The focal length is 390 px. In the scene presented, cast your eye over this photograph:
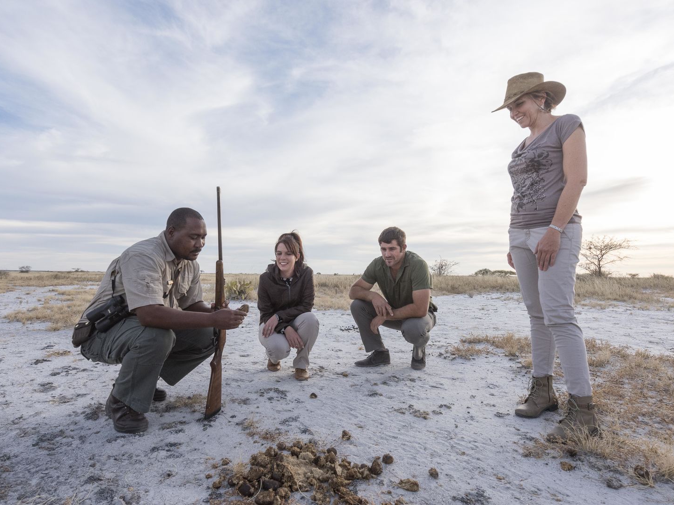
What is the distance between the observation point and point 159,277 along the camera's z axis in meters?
2.73

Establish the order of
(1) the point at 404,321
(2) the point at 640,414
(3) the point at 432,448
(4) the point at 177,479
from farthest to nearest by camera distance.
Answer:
(1) the point at 404,321 > (2) the point at 640,414 > (3) the point at 432,448 > (4) the point at 177,479

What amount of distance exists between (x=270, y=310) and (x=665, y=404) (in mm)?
3455

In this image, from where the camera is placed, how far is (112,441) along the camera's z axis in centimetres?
249

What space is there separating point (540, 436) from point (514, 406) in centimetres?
58

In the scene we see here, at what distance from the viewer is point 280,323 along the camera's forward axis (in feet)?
13.0

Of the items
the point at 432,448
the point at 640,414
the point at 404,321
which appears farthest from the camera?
the point at 404,321

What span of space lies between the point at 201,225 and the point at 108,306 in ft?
2.97

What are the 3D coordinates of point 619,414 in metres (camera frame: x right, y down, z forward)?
(2.09, 1.21, 3.11)

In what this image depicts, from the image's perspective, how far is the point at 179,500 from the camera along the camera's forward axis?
1.89 metres

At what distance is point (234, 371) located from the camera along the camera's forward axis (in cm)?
416

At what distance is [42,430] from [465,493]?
2767 millimetres

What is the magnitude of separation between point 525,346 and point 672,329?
11.2ft

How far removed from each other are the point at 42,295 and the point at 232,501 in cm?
1301

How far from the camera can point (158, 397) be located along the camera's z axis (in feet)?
10.7

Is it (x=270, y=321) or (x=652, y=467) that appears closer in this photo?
(x=652, y=467)

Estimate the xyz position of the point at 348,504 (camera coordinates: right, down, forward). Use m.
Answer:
(0.05, 1.22, 1.90)

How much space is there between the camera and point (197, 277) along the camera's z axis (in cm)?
352

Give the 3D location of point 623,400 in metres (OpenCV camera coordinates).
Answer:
(2.32, 1.22, 3.42)

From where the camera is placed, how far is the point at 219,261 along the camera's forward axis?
3.25m

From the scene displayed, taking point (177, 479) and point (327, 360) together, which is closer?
point (177, 479)

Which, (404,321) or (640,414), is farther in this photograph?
(404,321)

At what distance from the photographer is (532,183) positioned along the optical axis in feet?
9.79
